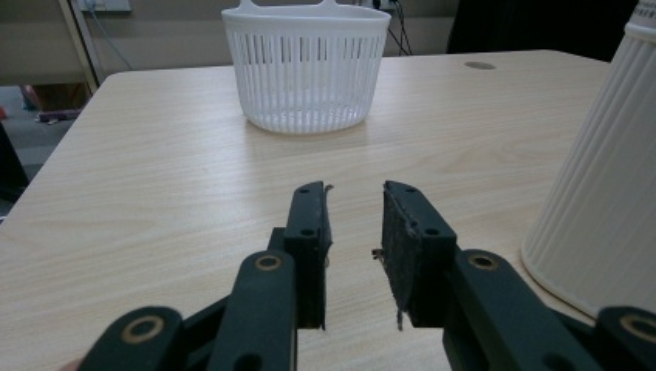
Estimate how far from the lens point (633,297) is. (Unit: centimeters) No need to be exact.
13 cm
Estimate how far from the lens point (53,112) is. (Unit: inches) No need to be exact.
69 in
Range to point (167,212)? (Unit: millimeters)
204 mm
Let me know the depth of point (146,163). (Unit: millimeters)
250 mm
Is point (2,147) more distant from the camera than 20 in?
yes
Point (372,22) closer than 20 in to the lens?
yes
